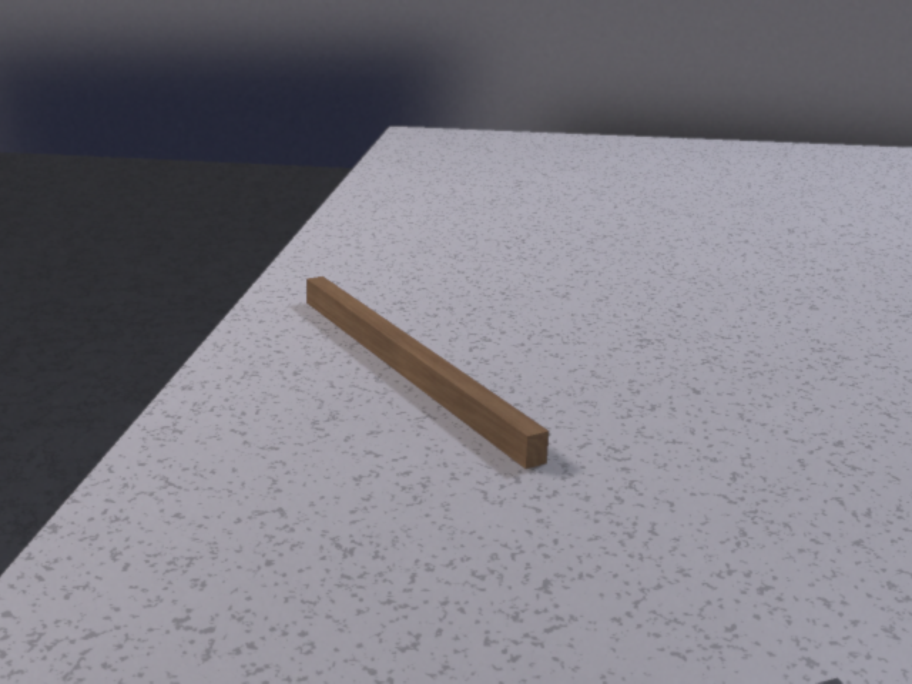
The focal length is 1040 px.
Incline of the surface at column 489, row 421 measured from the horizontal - 89°
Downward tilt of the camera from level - 22°
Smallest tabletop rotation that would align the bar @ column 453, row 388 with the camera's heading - 32°
